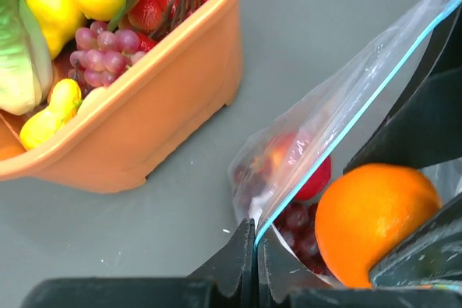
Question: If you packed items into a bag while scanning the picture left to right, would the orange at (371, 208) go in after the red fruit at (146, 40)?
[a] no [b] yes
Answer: b

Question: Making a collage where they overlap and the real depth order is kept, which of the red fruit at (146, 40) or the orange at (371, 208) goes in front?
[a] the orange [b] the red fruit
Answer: a

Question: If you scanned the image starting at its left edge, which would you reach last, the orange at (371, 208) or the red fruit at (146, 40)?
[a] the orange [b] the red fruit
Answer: a

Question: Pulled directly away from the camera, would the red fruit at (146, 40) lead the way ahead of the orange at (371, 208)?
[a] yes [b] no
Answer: a

